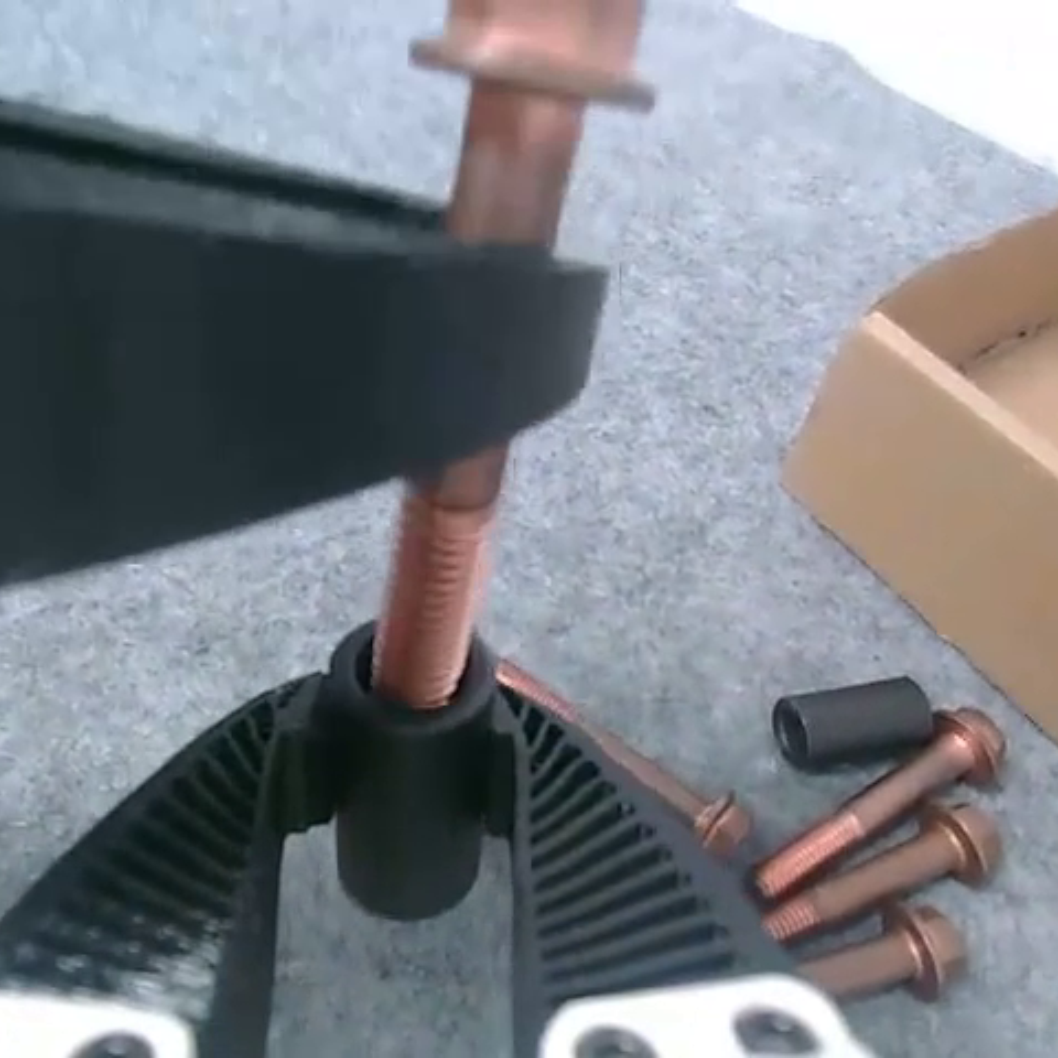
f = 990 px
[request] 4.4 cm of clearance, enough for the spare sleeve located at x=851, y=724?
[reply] yes
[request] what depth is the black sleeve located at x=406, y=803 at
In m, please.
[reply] about 0.120 m
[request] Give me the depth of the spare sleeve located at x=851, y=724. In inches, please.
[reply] about 9.6 in
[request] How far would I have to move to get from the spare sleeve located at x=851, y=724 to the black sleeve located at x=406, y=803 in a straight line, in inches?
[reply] about 6.3 in
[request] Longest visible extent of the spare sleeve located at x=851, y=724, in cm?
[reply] about 3.9 cm
